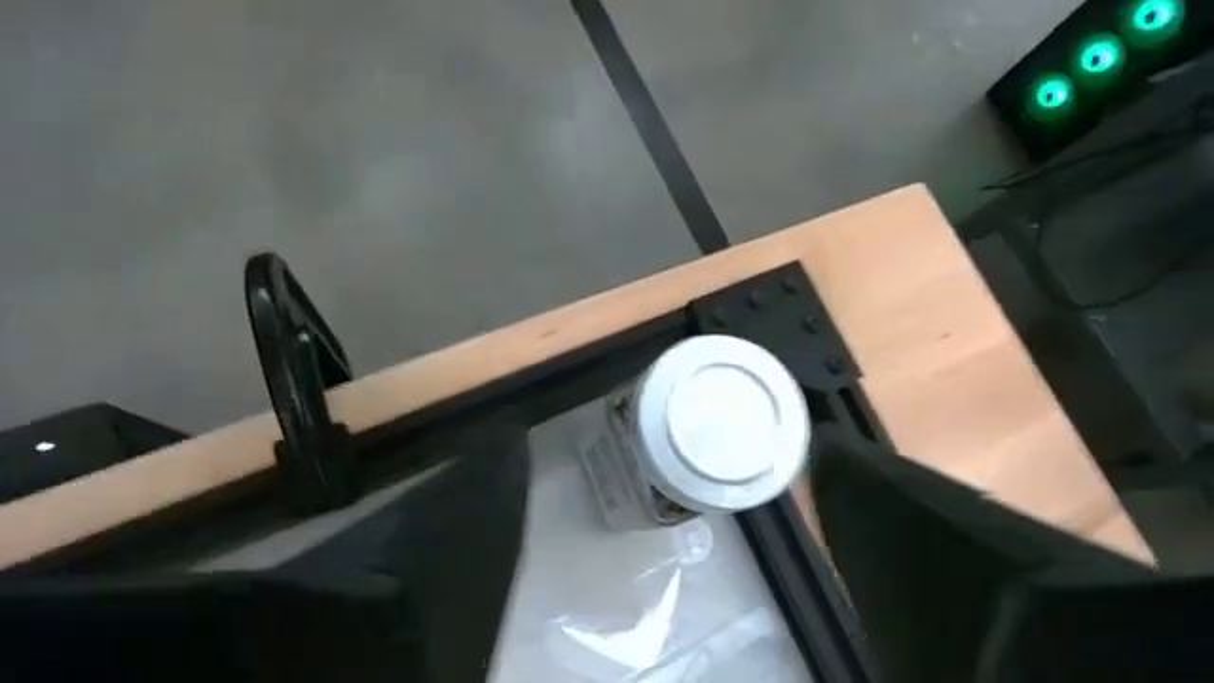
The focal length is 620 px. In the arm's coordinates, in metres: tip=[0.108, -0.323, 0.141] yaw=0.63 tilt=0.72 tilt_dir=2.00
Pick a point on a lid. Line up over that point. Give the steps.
Lid: at (723, 414)
Going straight down, the gripper lands at: (575, 509)
Gap right in the picture ≈ 0.023 m
Gap up in the picture ≈ 0.015 m
Picture right, in the arm's axes = (cos(yaw), sin(yaw)) = (cos(0.63), sin(0.63)) = (0.808, 0.589)
Picture up, in the arm's axes = (-sin(yaw), cos(yaw)) = (-0.589, 0.808)
Move = gap right · picture right + gap up · picture up = 0.023 · (0.808, 0.589) + 0.015 · (-0.589, 0.808) = (0.010, 0.026) m
New position = tip + move = (0.108, -0.323) + (0.010, 0.026) = (0.118, -0.297) m
Length of the move = √(0.010² + 0.026²) = 0.028 m
Lined up before moving (within 0.02 m)? 0.028 ≥ 0.02, so no
